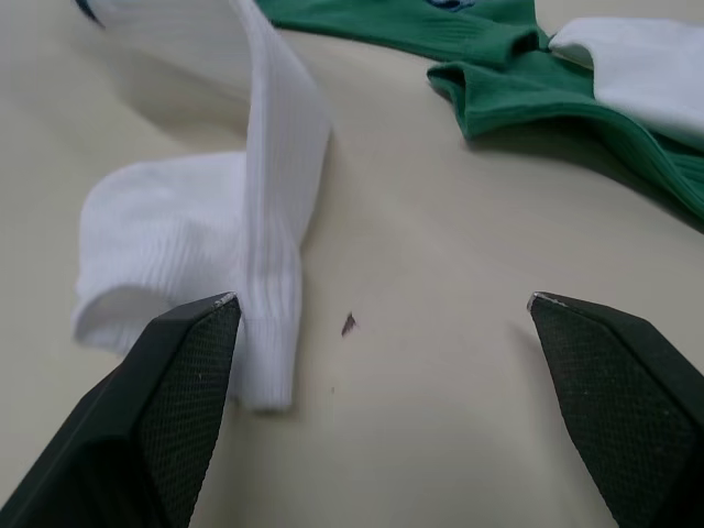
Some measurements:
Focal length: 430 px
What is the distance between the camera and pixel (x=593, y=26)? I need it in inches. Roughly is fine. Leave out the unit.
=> 9
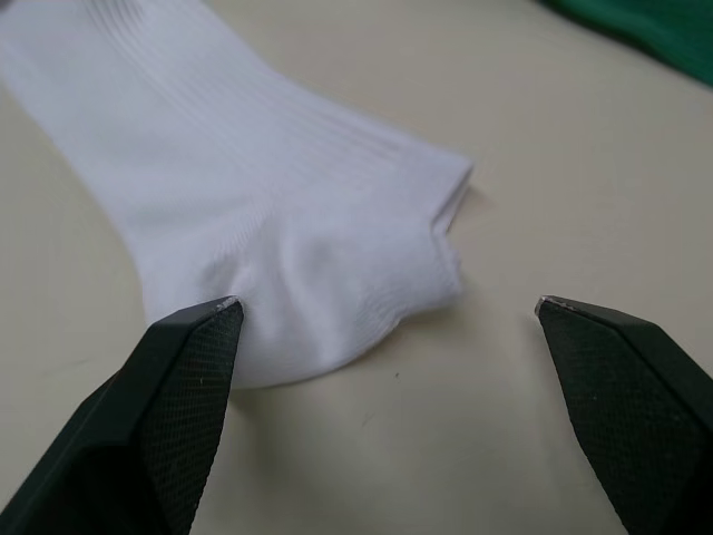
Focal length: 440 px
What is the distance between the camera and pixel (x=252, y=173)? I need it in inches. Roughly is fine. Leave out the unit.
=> 6
